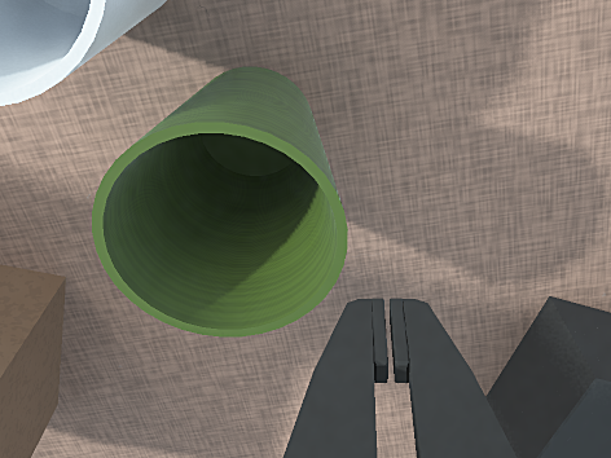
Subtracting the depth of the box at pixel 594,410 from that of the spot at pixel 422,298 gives 1.6 inches.
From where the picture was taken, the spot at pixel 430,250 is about 10.5 inches away.
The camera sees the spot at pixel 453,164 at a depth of 9.6 inches.
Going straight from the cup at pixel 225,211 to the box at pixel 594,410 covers 6.9 inches.
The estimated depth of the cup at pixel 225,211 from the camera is 8.8 inches.
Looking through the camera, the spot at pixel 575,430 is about 9.8 inches away.
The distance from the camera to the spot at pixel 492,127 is 9.2 inches.
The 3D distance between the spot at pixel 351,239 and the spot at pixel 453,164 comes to 2.3 inches.
